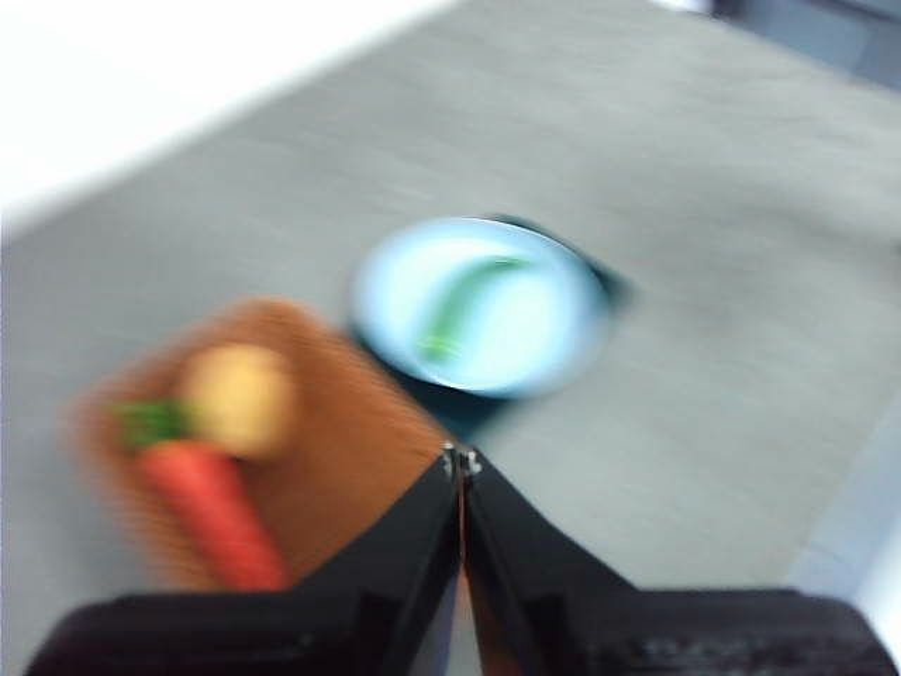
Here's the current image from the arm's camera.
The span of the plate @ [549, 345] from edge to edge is 24.5 centimeters.
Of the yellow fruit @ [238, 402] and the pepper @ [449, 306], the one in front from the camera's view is the yellow fruit.
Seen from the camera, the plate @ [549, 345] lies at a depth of 58.0 centimeters.
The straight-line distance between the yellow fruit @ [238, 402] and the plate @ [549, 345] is 27.0 centimeters.
